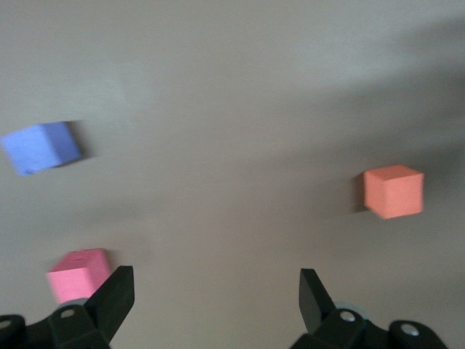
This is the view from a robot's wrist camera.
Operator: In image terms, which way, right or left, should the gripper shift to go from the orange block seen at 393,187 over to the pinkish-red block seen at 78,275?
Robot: Left
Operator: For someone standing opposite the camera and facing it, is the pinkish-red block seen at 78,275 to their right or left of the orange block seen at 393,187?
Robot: Right
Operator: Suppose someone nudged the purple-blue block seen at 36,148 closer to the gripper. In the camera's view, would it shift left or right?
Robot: Right
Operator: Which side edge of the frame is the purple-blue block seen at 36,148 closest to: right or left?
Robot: Left
